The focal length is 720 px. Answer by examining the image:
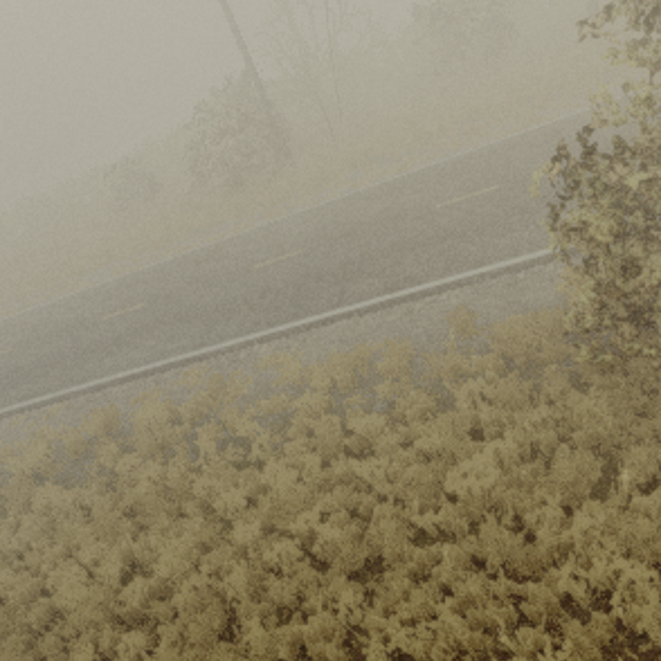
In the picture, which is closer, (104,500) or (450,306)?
(104,500)

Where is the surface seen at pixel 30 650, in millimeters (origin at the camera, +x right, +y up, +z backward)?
(-4440, -4717, -10144)

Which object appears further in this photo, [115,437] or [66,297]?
[66,297]

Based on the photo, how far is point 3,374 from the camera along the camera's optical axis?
1997 cm

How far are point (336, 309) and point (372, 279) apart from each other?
3.55 ft

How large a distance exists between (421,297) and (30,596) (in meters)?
8.96

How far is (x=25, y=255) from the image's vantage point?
32.7 meters

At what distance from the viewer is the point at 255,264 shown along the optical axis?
19.2 meters

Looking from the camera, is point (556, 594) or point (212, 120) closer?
point (556, 594)

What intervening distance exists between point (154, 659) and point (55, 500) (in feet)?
16.4

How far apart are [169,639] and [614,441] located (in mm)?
6336

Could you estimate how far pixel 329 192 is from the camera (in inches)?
903

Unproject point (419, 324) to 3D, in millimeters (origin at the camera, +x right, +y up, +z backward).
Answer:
(1603, 98, -13797)

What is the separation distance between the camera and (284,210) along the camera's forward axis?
23.2 meters

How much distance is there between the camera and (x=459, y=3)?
25555mm

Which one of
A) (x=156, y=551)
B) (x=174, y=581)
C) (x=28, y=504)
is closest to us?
(x=174, y=581)

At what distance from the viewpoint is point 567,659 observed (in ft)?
23.1

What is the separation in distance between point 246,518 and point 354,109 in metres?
23.0

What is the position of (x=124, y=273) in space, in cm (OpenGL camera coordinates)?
(-725, 199, -2448)

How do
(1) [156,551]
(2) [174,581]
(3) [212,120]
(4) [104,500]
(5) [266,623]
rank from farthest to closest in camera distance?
(3) [212,120]
(4) [104,500]
(1) [156,551]
(2) [174,581]
(5) [266,623]
